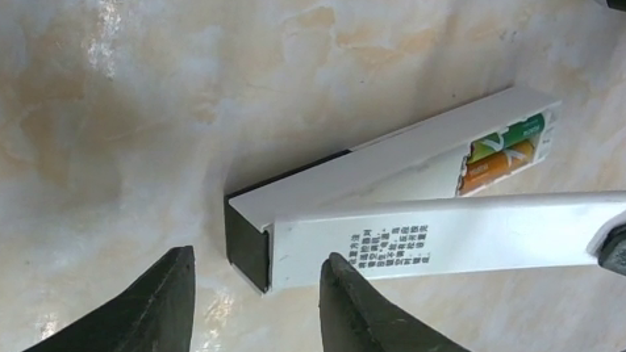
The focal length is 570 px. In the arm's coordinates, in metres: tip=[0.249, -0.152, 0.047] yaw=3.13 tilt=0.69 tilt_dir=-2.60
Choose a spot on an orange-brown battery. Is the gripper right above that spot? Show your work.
Orange-brown battery: pixel (504, 160)
Going straight down, the gripper lands at: (185, 207)
Gap right in the image ≈ 0.131 m
Gap up in the image ≈ -0.011 m, ignoring height (the point only appears above the landing spot because of the viewpoint)
Image right, in the arm's axes = (cos(yaw), sin(yaw)) = (cos(3.13), sin(3.13)) = (-1.000, 0.012)
Image up, in the arm's axes = (-sin(yaw), cos(yaw)) = (-0.012, -1.000)
Move = gap right * image right + gap up * image up = 0.131 * (-1.000, 0.012) + (-0.011) * (-0.012, -1.000) = (-0.131, 0.013) m
Target = tip + move = (0.249, -0.152) + (-0.131, 0.013) = (0.118, -0.139) m
Distance to move = sqrt((-0.131)^2 + 0.013^2) = 0.132 m
Lined up (within 0.02 m)? 0.132 >= 0.02, so no
